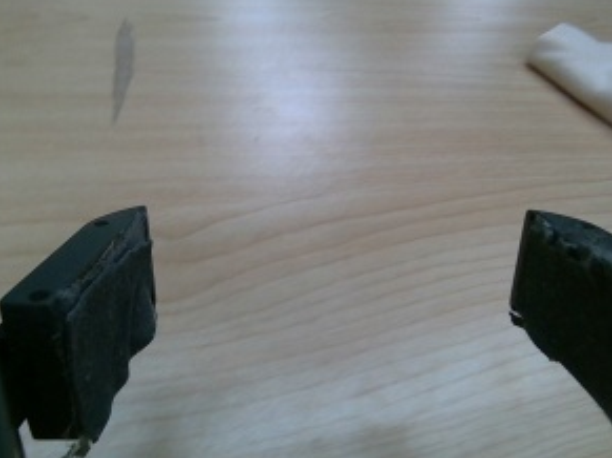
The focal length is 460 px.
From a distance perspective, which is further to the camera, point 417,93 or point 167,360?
point 417,93

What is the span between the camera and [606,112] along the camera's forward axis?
239 millimetres

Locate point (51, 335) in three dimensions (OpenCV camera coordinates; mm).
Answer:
(-36, 15, 62)

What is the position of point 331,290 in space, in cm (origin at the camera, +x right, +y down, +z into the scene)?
(0.8, 2.0, 14.9)

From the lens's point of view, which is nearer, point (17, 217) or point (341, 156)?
point (17, 217)

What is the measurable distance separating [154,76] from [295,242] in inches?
4.51

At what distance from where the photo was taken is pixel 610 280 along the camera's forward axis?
0.074 meters

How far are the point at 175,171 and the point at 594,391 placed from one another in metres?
0.146

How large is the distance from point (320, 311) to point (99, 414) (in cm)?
8.0

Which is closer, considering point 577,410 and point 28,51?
point 577,410

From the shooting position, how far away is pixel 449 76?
0.823 ft

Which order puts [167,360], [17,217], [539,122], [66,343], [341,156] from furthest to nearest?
[539,122] → [341,156] → [17,217] → [167,360] → [66,343]

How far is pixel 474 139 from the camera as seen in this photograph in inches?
8.48

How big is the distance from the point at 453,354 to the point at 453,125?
12.2cm

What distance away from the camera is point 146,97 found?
7.88 inches

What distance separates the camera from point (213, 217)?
0.162 m

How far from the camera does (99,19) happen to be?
23.7 centimetres

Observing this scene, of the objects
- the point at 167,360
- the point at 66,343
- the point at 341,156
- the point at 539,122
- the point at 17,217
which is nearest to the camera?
the point at 66,343

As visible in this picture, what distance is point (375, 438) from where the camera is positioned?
12.1cm

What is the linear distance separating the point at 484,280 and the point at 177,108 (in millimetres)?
143

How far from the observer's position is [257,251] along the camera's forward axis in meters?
0.155

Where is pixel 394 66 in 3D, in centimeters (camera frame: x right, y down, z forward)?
(4.8, -8.9, 25.0)

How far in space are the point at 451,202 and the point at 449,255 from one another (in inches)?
1.10
